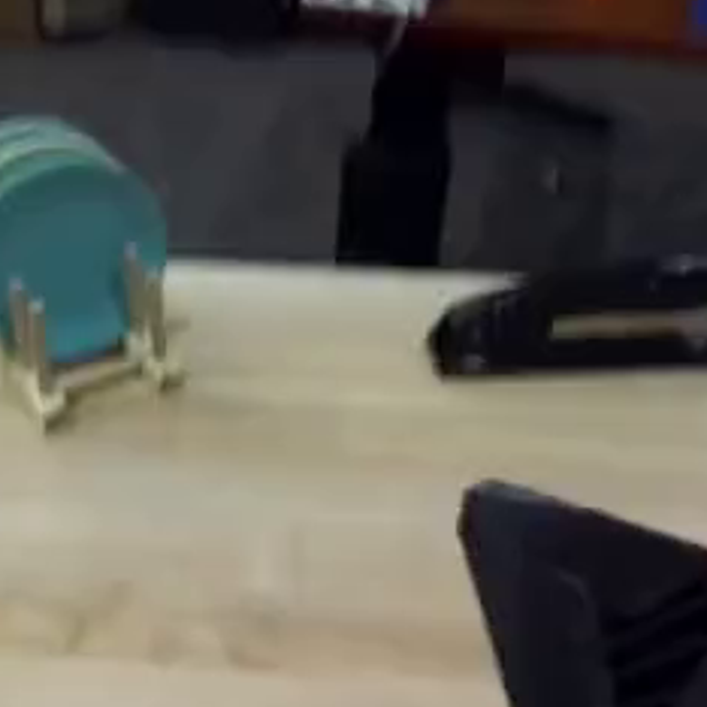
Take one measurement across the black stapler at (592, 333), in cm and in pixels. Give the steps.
Actual span: about 5.5 cm
Edge pixels: (591, 271), (594, 371)
Span in the image = sqrt((594 - 591)^2 + (371 - 271)^2) = 100 px
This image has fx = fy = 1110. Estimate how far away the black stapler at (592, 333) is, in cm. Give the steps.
Distance = focal length * actual span / span in the image = 1110 * 5.5 / 100 = 61.0 cm
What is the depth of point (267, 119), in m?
2.788
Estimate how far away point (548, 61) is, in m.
2.886
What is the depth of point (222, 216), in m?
2.425
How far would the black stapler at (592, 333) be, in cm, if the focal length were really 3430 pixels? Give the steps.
Distance = focal length * actual span / span in the image = 3430 * 5.5 / 100 = 188.7 cm
